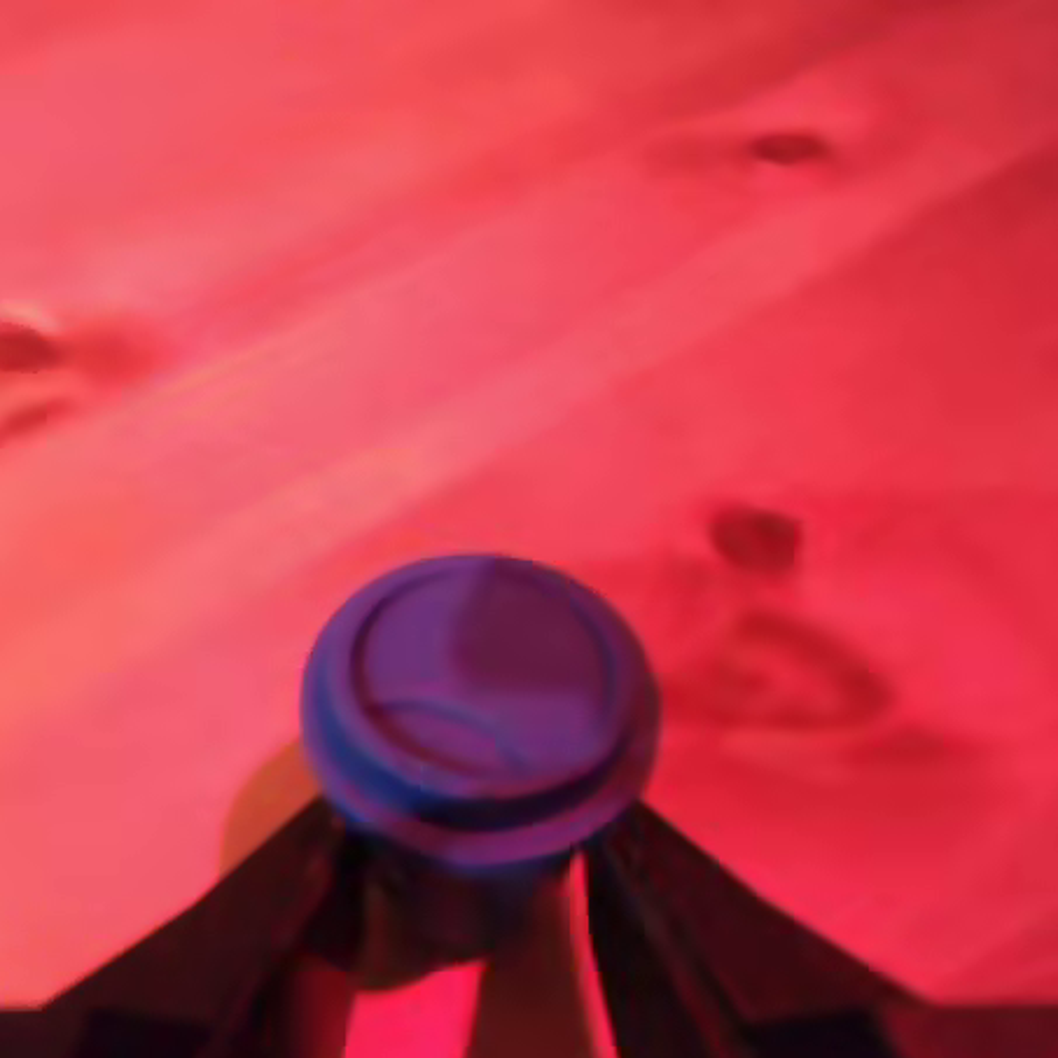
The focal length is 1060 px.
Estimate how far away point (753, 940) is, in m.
0.09
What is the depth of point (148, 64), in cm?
22.7
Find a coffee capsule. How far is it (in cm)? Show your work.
Position in the image: (477, 704)
Endpoints: (348, 604), (584, 840)
Apparent size = sqrt((584 - 348)^2 + (840 - 604)^2) = 334 px
Actual size: about 3.2 cm
Depth = focal length * actual size / apparent size = 1060 * 3.2 / 334 = 10.2 cm
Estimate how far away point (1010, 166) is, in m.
0.23
